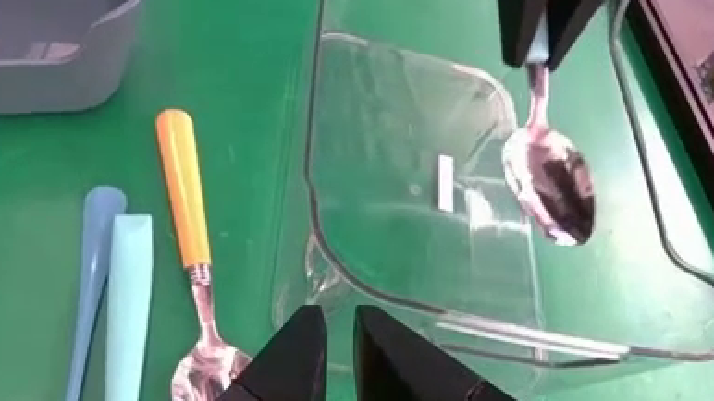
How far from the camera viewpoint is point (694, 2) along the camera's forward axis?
8.020 ft

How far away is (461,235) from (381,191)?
5.2cm

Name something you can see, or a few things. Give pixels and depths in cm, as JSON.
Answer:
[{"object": "orange-handled spoon", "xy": [189, 248], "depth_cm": 27.9}]

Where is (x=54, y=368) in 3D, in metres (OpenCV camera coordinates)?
(-0.127, 0.071, 0.238)

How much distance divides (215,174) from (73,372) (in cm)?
12.5

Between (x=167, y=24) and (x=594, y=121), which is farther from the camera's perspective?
(x=594, y=121)

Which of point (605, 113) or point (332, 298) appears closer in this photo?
point (332, 298)

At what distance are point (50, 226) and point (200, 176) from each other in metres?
0.079

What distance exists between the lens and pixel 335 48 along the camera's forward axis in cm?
39.9

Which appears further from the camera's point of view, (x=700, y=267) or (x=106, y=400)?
(x=700, y=267)

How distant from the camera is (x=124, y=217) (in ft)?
0.889

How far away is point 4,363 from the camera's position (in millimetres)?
232

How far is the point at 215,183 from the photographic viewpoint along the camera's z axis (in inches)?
12.34

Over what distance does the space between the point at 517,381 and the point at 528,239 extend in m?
0.090

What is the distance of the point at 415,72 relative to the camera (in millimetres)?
413

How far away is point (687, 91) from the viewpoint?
0.478 metres

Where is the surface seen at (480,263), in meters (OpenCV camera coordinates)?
(0.068, 0.036, 0.345)

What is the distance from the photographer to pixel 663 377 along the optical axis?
34.7 centimetres
